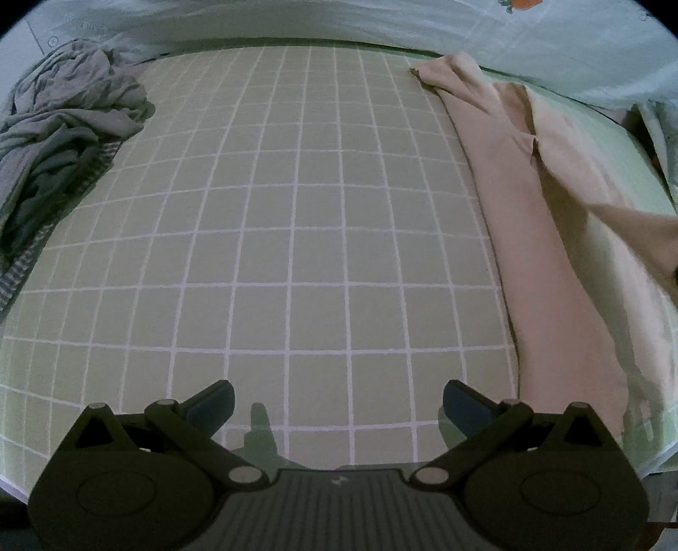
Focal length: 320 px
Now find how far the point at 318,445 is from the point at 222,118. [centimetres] 32.9 cm
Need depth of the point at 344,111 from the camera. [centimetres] 29.6 cm
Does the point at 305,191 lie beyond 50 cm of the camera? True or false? false
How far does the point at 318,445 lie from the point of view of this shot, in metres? 0.172 m
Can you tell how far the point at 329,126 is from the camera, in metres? 0.282 m
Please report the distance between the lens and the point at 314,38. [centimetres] 36.7 cm
